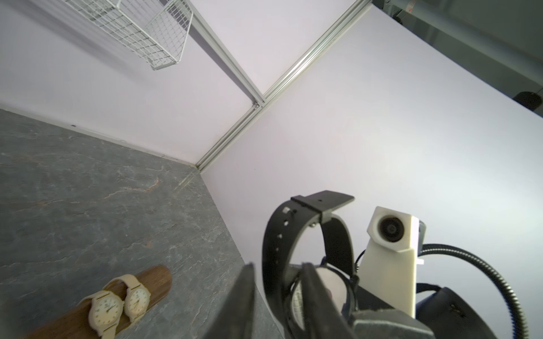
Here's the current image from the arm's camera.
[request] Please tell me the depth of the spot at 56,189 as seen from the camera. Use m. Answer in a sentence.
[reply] Its depth is about 0.346 m.
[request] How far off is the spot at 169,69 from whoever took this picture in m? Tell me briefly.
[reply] Estimated at 0.528 m.
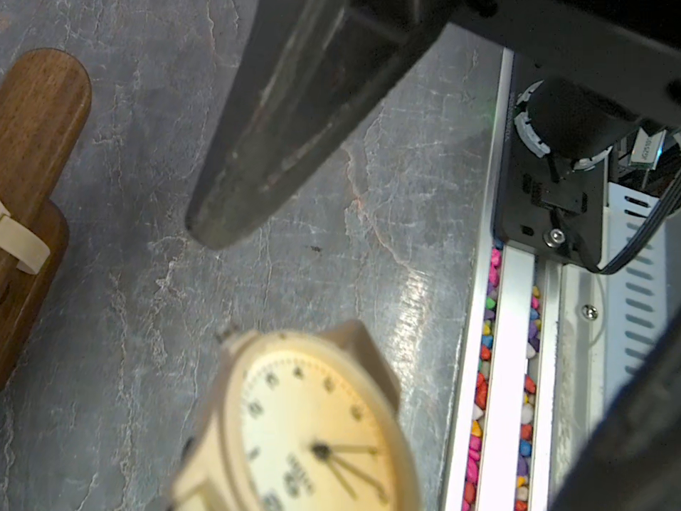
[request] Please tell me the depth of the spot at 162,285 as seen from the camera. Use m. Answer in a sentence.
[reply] Its depth is about 0.304 m.
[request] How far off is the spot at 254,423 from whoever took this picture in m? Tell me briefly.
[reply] Estimated at 0.070 m.
